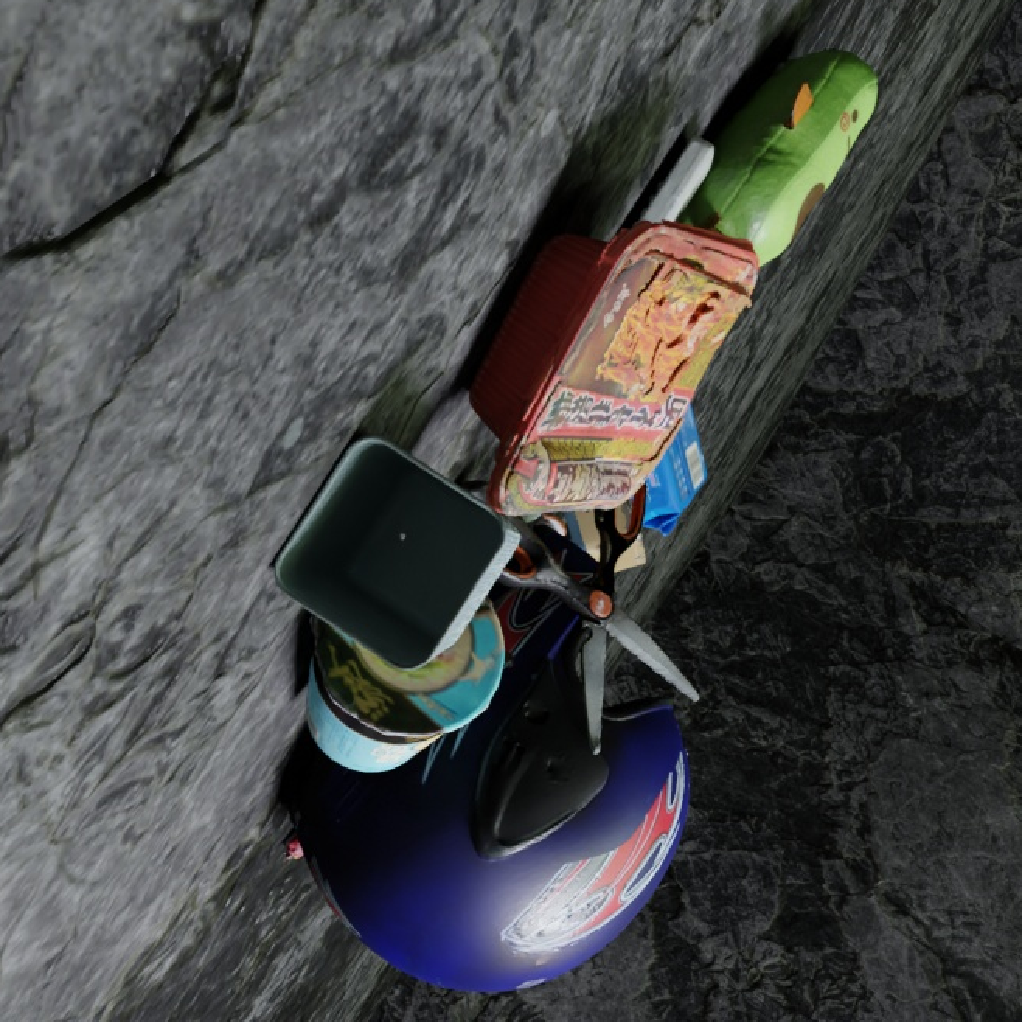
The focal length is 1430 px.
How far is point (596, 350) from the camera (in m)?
0.789
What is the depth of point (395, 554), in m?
0.691
